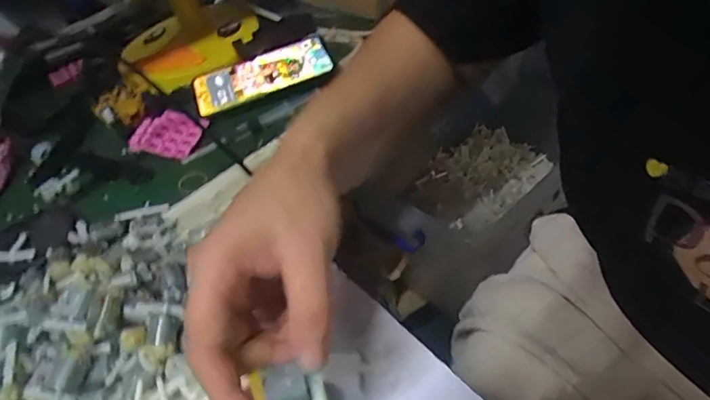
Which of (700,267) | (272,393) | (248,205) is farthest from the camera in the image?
(248,205)

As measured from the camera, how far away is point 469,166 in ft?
3.62

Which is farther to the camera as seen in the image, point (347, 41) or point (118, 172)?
point (347, 41)

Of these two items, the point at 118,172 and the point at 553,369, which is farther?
the point at 118,172

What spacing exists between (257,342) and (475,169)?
90.6 centimetres

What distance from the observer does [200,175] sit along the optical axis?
50.5 cm

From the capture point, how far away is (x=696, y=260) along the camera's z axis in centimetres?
19.9

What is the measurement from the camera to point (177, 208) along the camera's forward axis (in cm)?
45.0

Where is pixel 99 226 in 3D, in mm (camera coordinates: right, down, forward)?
(-232, 24, 447)

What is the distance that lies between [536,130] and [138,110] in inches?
34.43

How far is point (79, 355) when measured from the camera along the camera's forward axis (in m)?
0.35

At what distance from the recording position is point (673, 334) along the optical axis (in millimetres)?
325

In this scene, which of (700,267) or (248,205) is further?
(248,205)

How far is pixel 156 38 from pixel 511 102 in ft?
2.55

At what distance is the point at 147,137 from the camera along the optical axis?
546mm

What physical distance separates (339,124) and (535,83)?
97.1 cm

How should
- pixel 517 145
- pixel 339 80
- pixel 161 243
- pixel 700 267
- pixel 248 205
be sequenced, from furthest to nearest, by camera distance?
pixel 517 145 → pixel 161 243 → pixel 339 80 → pixel 248 205 → pixel 700 267

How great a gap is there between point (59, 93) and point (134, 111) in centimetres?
20.1

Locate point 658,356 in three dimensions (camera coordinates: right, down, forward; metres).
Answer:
(0.203, 0.104, 0.328)

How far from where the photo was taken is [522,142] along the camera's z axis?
3.691 ft

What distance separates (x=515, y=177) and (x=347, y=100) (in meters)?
0.84

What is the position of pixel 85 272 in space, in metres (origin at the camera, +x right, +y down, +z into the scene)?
(-0.224, 0.060, 0.407)

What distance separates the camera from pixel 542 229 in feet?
1.46
